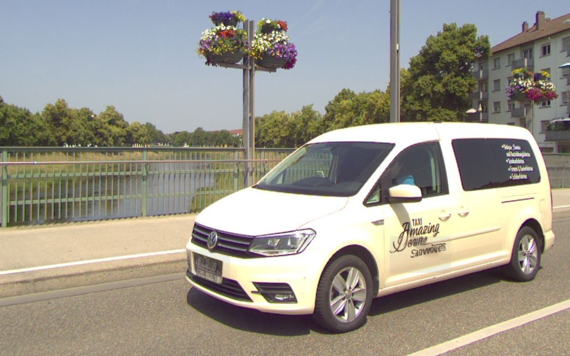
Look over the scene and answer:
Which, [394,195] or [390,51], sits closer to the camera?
[394,195]

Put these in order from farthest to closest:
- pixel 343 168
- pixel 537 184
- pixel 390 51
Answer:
1. pixel 390 51
2. pixel 537 184
3. pixel 343 168

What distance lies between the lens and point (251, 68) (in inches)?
423

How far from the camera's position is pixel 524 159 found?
6384mm

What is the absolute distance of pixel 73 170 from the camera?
832 centimetres

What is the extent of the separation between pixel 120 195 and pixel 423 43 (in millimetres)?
63165

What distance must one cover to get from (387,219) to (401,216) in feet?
0.82

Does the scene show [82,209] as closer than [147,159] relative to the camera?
Yes

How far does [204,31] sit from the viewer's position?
392 inches

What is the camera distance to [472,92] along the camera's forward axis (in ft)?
236

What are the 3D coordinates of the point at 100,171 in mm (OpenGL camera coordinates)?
(-3355, 115, -8630)

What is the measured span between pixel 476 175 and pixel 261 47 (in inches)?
243

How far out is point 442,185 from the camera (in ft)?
15.6

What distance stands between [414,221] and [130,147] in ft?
19.4

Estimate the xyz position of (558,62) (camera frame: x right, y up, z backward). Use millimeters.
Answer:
(28793, 11904, -54959)

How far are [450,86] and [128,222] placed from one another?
60884mm

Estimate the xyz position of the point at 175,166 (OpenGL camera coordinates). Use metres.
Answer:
(-2.17, 0.21, -9.55)

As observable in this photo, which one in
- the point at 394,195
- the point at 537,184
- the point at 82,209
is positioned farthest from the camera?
the point at 82,209

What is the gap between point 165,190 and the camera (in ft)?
31.2

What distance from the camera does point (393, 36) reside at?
45.1 feet

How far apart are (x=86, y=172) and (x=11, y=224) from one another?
1.49 m

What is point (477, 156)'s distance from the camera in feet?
18.5

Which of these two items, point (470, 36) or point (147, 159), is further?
point (470, 36)
